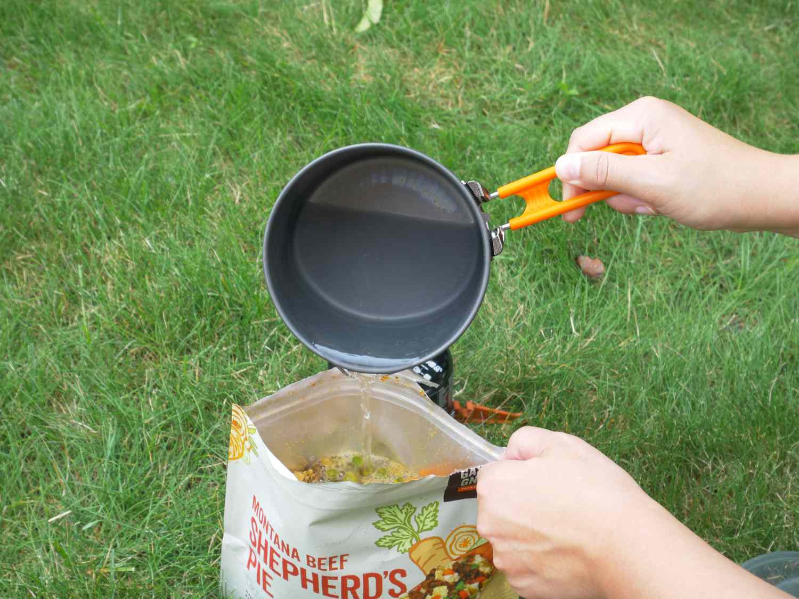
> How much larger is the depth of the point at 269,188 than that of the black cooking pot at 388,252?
Around 30.6 cm
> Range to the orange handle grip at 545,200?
Around 70.8 cm
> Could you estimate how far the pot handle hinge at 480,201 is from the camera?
Around 67.7 cm
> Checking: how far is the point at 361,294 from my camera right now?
Around 72.4 cm
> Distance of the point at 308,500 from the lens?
Around 66.7 cm
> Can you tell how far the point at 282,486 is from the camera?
Around 67.6 cm
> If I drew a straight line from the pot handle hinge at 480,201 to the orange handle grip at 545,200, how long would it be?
Around 5.1 cm
